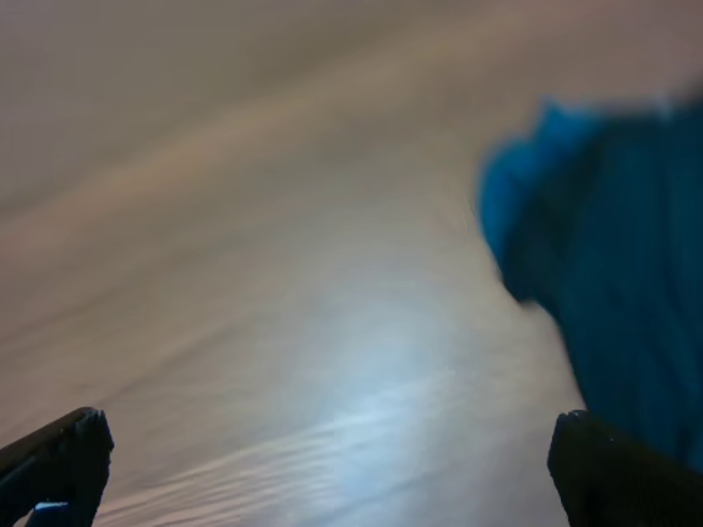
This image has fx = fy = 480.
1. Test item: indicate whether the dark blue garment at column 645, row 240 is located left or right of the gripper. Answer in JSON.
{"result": "right"}
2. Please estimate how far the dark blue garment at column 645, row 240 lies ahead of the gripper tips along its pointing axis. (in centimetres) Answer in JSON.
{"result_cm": 30.6}
